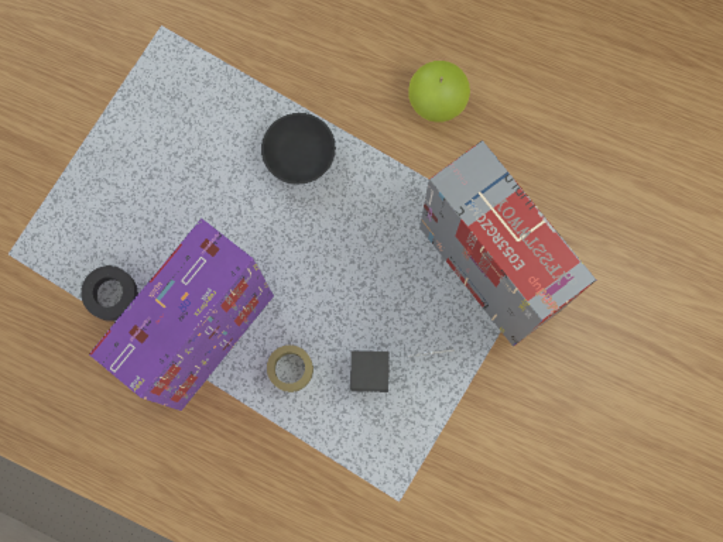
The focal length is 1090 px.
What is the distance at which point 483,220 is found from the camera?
3.157ft

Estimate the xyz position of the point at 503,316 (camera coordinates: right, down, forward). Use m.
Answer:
(0.138, 0.045, 1.080)

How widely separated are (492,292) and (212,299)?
0.908 ft

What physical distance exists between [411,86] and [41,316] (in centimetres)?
46.2

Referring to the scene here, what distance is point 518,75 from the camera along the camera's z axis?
1.193 meters

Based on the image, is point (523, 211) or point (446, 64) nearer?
point (523, 211)

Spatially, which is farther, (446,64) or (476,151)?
(446,64)

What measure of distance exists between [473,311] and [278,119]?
289 mm

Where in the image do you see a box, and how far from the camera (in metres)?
[500,244], 0.958 metres

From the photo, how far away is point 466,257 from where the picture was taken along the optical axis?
1.048 meters

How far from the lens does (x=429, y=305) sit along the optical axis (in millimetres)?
1147

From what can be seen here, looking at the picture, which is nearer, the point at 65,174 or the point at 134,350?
the point at 134,350

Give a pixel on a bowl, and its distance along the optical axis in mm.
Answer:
(298, 148), 1175 mm

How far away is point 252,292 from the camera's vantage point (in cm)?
103.9

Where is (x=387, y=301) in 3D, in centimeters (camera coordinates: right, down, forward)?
(2.7, 3.2, 114.8)

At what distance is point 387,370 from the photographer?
3.599ft

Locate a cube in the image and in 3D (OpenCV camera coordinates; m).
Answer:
[369, 371], at (0.008, 0.101, 1.097)

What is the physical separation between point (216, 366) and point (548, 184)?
399mm

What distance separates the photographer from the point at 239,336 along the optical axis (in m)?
1.131

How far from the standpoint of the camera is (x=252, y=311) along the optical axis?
1.099 m
